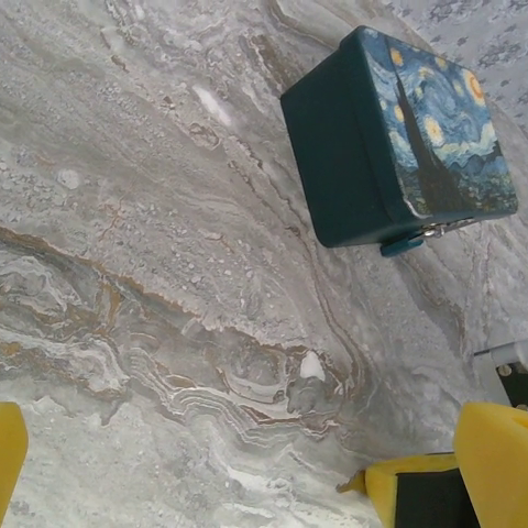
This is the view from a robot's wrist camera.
If I push the painted box at pixel (393,121) from its left side, will it move toward the centre or away from the centre of the photo? Answer in JSON.
Answer:
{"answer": "away from the centre"}
Pulling the padlock toward the side edge of the photo it's farthest from: left or right? Answer in JSON.
Answer:
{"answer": "left"}
